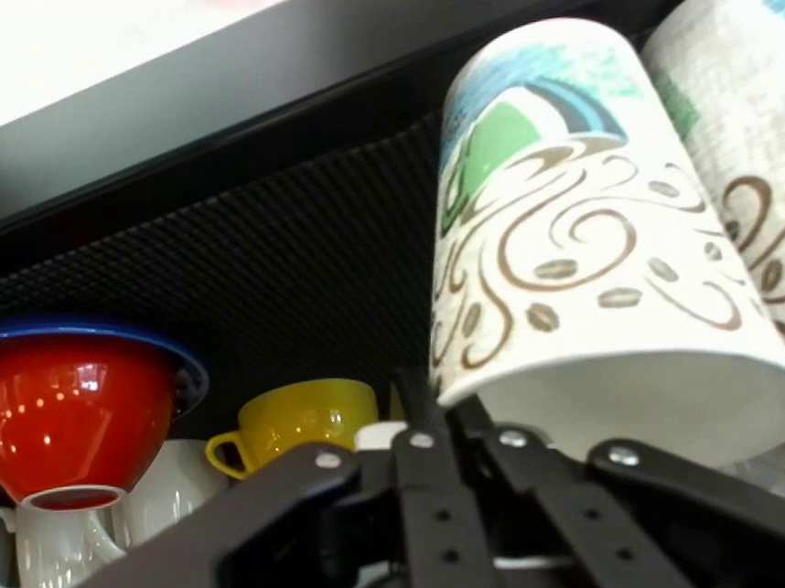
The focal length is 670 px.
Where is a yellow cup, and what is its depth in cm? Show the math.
Pixel: (317, 410)
Edges: (206, 447), (375, 402)
Span in pixels = √((375 - 206)² + (447 - 402)²) = 175 px
Real span ≈ 11.2 cm
Depth = focal length · real span / span in pixels = 670 · 11.2 / 175 = 42.9 cm
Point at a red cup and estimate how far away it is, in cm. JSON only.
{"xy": [61, 405], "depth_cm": 27.5}
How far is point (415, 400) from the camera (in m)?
0.148
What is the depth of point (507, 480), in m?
0.114
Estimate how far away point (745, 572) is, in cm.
10.3
